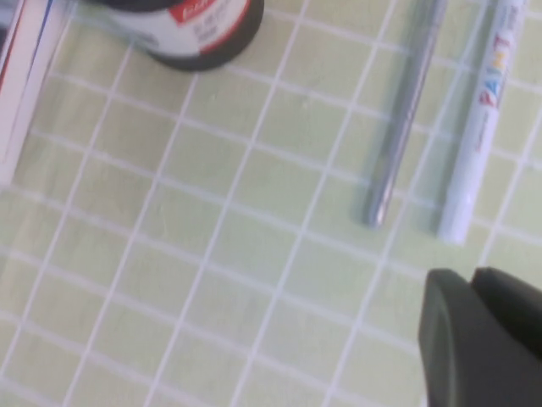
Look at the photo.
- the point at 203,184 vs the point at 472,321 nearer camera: the point at 472,321
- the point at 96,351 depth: 318 mm
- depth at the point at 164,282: 313 mm
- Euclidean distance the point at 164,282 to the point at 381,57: 185 mm
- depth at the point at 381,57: 297 mm
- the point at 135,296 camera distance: 315 mm
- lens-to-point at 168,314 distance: 311 mm
